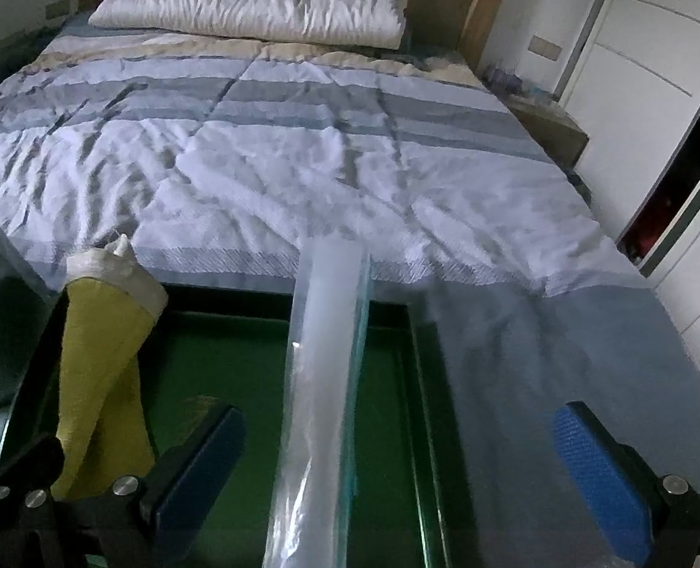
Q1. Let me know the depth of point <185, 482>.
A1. 7.1 centimetres

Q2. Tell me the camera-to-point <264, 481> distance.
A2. 21.4 centimetres

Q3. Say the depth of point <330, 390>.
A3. 22.7 centimetres

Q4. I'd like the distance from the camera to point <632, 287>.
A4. 40.2 centimetres

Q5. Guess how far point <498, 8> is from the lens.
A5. 115.3 centimetres

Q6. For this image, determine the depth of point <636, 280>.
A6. 41.5 centimetres

